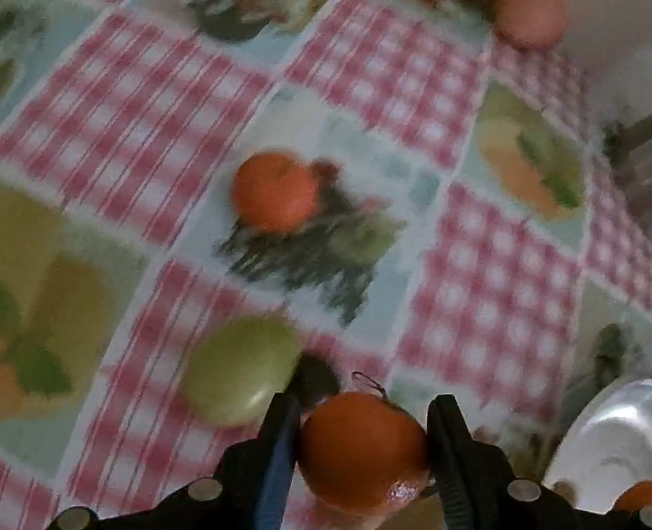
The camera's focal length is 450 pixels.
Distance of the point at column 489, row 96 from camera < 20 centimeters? no
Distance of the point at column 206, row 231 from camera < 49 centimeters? yes
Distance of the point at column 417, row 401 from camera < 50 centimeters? yes
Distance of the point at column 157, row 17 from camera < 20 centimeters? no
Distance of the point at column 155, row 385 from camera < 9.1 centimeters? no
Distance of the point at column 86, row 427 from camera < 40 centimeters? yes
